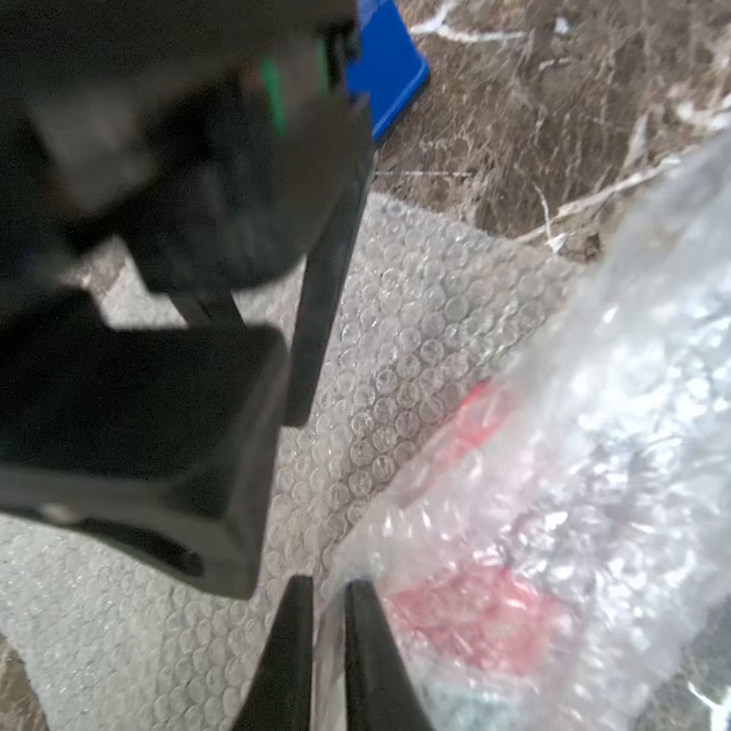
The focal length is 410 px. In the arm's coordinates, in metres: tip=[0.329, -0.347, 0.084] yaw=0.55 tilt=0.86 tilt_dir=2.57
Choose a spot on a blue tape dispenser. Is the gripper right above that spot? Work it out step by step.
Blue tape dispenser: at (385, 68)
Spot straight below the gripper: (413, 555)
Gap right in the picture: about 0.008 m, after correcting for the viewing angle (in raw pixels, the point is left of the landing spot)
Gap up in the picture: about 0.187 m
Picture right, in the arm's axes = (cos(yaw), sin(yaw)) = (cos(0.55), sin(0.55)) = (0.853, 0.523)
Picture up, in the arm's axes = (-sin(yaw), cos(yaw)) = (-0.523, 0.853)
Move = gap right * picture right + gap up * picture up = 0.008 * (0.853, 0.523) + 0.187 * (-0.523, 0.853) = (-0.091, 0.164) m
New position = tip + move = (0.329, -0.347) + (-0.091, 0.164) = (0.238, -0.183) m
Length of the move = sqrt((-0.091)^2 + 0.164^2) = 0.188 m
Lined up (within 0.02 m)? 0.188 >= 0.02, so no
